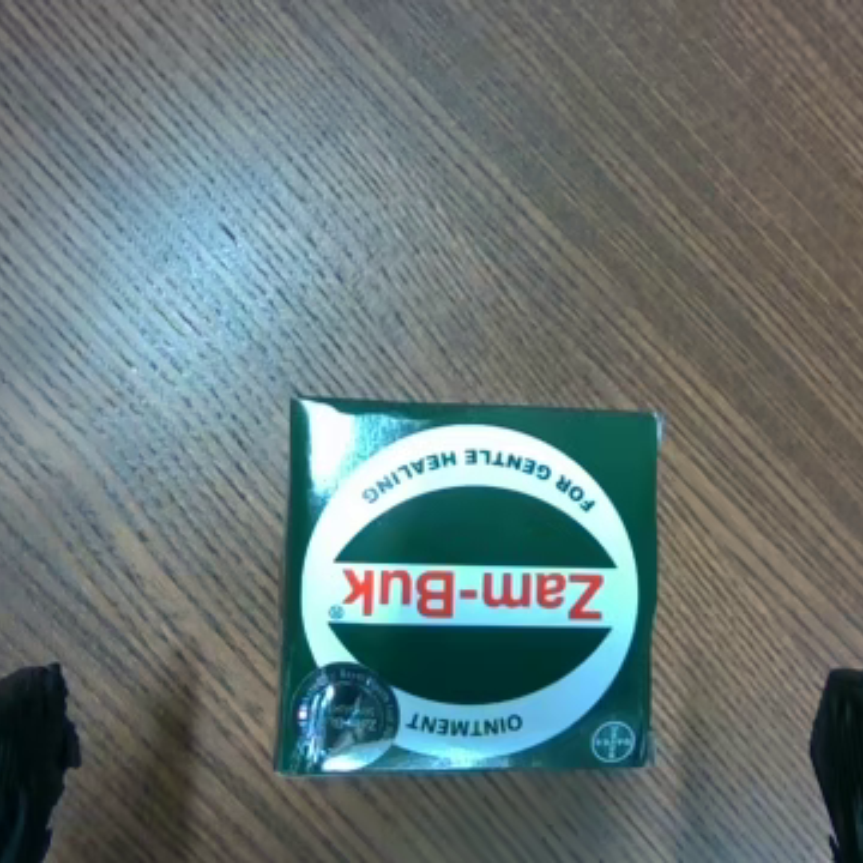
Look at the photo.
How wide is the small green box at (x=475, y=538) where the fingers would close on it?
6.3 cm

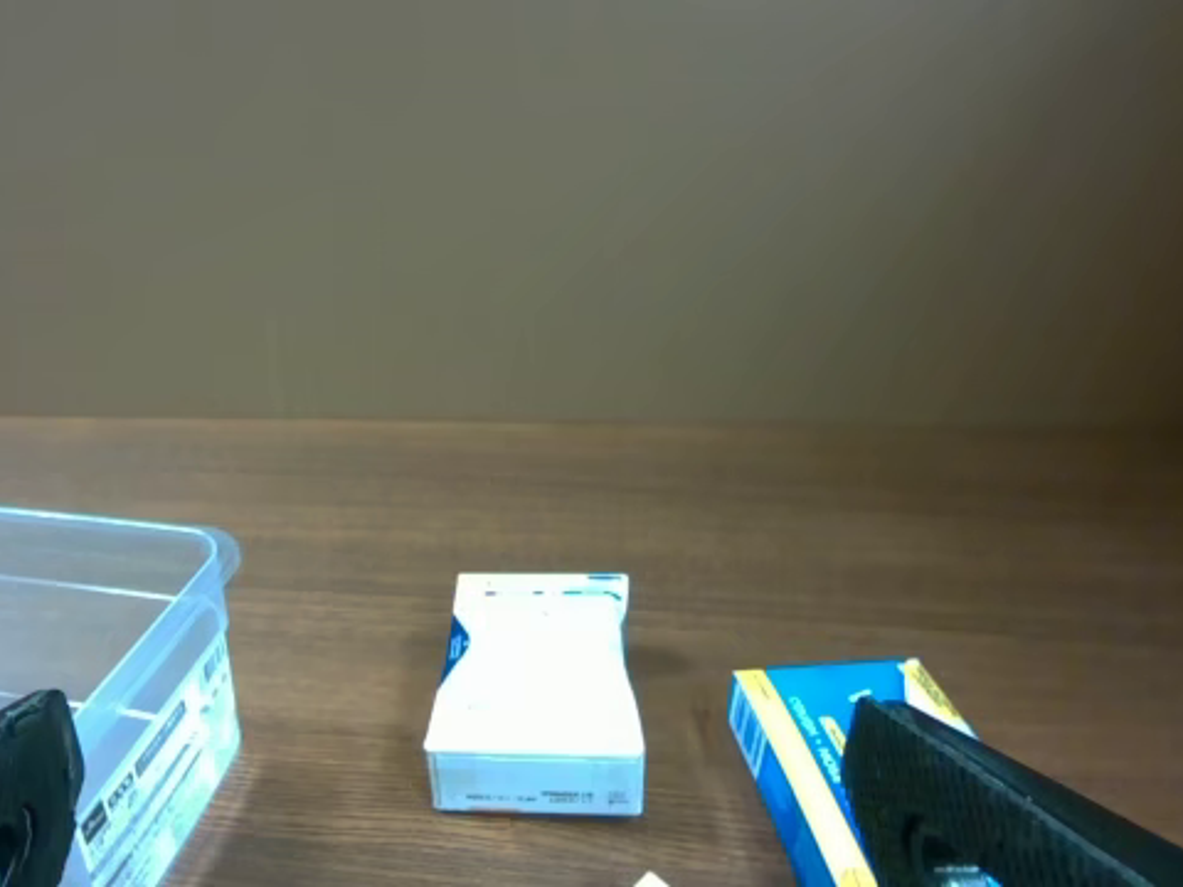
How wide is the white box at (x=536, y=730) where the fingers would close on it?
7.5 cm

